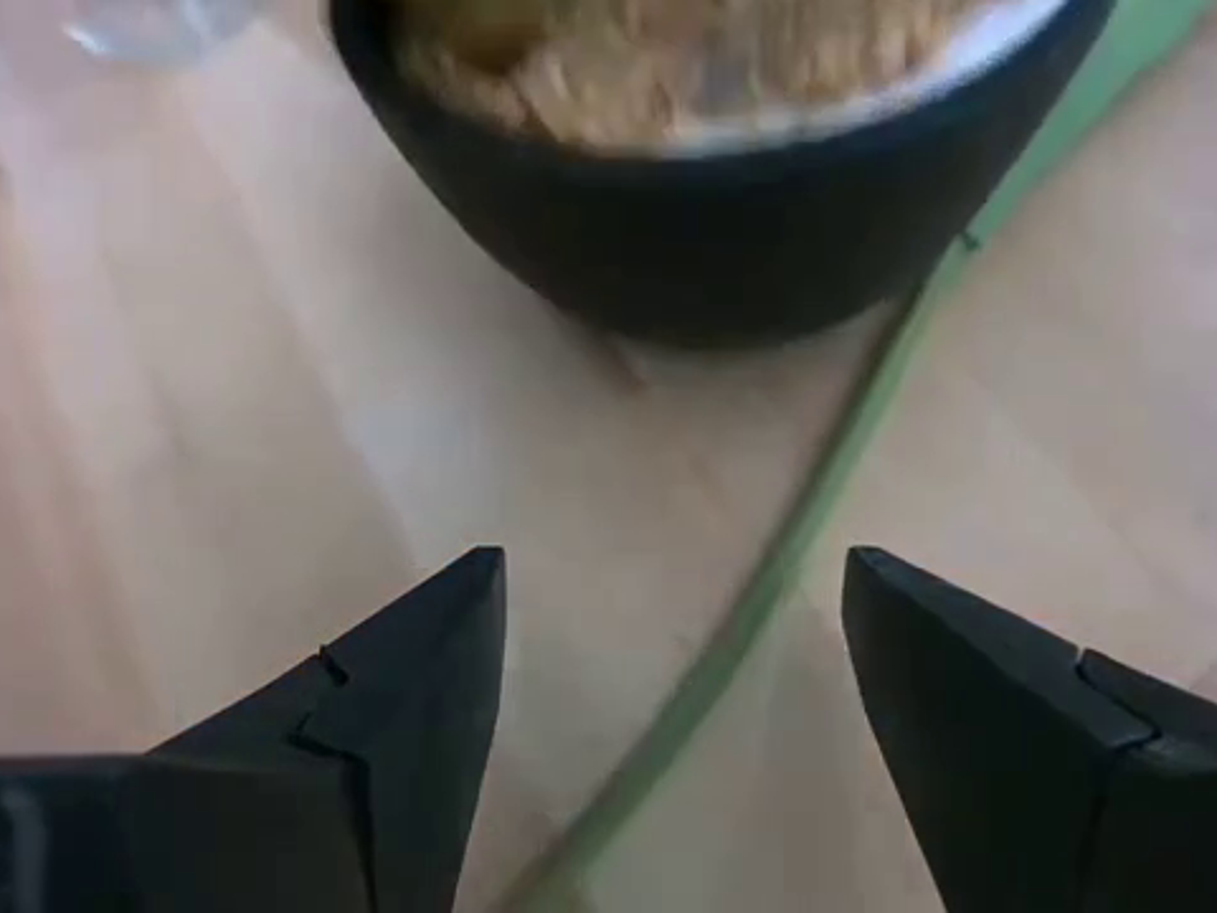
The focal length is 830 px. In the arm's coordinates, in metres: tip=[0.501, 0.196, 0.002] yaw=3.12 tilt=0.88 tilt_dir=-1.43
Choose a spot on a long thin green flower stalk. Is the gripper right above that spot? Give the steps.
Long thin green flower stalk: at (812, 518)
Going straight down, the gripper lands at: (703, 609)
Offset right in the image ≈ 0.017 m
Offset up in the image ≈ 0.012 m
Image right, in the arm's axes = (cos(yaw), sin(yaw)) = (cos(3.12), sin(3.12)) = (-1.000, 0.022)
Image up, in the arm's axes = (-sin(yaw), cos(yaw)) = (-0.022, -1.000)
Move = offset right × image right + offset up × image up = 0.017 × (-1.000, 0.022) + 0.012 × (-0.022, -1.000) = (-0.017, -0.012) m
New position = tip + move = (0.501, 0.196) + (-0.017, -0.012) = (0.484, 0.184) m
Length of the move = √((-0.017)² + (-0.012)²) = 0.021 m
Lined up (within 0.02 m)? 0.021 ≥ 0.02, so no
